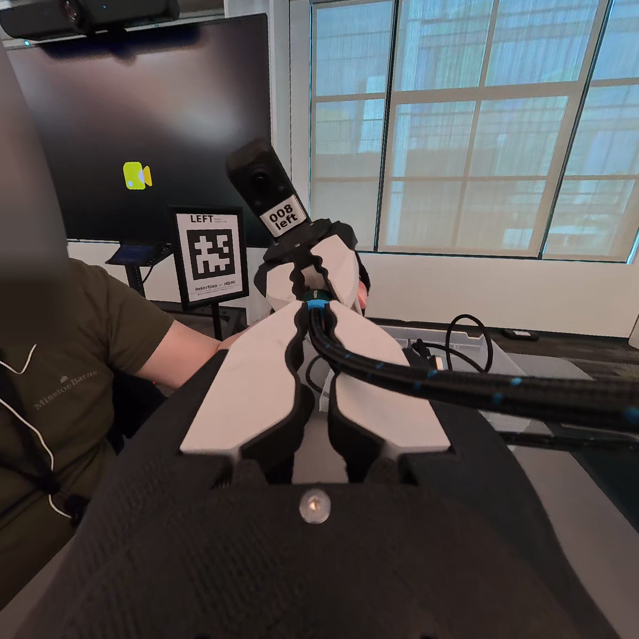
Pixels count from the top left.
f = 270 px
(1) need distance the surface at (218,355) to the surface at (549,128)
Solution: 3.38 m.
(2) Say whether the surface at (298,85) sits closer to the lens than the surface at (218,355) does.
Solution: Nope.
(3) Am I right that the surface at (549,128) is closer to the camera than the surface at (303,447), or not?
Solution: Nope.
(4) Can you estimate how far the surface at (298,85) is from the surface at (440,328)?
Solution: 2.71 m.
